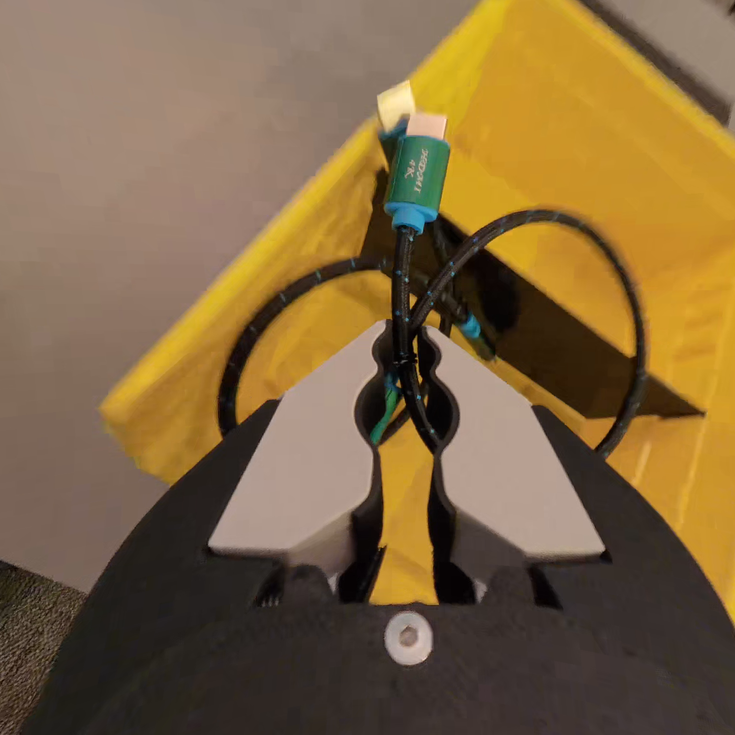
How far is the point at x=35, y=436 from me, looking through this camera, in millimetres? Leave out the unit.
195
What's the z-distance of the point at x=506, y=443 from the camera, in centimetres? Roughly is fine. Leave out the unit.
8
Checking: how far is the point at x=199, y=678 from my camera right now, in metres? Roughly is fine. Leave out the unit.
0.05
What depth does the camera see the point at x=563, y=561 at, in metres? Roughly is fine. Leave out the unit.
0.06
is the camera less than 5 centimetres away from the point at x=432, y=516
Nope.
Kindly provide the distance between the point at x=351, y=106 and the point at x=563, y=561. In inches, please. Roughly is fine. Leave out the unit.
12
